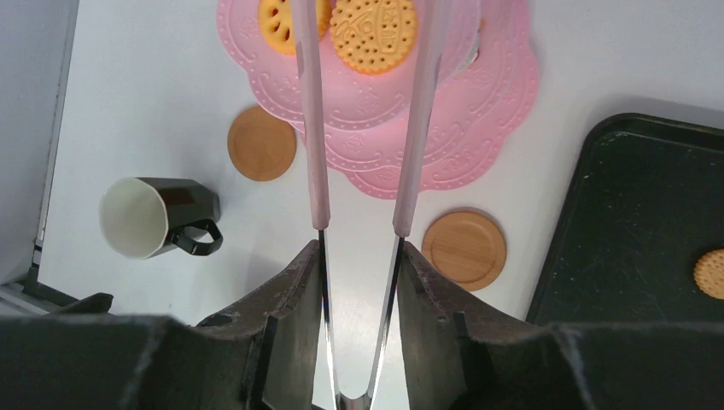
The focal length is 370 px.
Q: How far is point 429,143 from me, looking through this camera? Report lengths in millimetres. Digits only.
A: 293
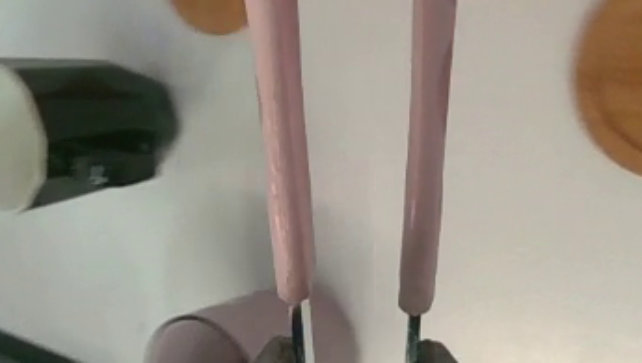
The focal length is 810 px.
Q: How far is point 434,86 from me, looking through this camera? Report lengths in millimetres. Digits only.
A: 119
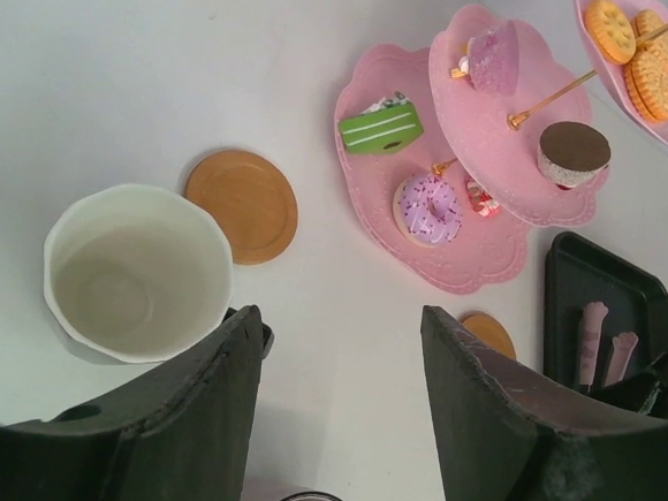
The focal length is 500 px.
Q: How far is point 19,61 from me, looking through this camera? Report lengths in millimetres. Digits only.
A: 327
